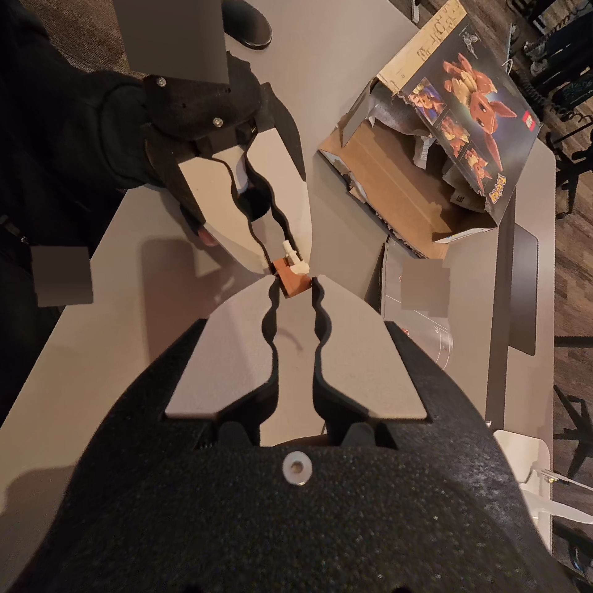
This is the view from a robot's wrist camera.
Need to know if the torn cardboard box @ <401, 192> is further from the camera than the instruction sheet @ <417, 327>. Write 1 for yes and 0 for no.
1
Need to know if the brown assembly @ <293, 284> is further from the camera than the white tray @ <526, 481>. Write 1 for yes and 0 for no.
0
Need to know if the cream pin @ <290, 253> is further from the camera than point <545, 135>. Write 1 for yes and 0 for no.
0
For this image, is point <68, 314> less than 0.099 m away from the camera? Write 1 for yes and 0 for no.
0
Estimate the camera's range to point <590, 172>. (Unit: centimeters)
277.0 cm.
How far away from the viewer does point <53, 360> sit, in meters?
0.209 m.
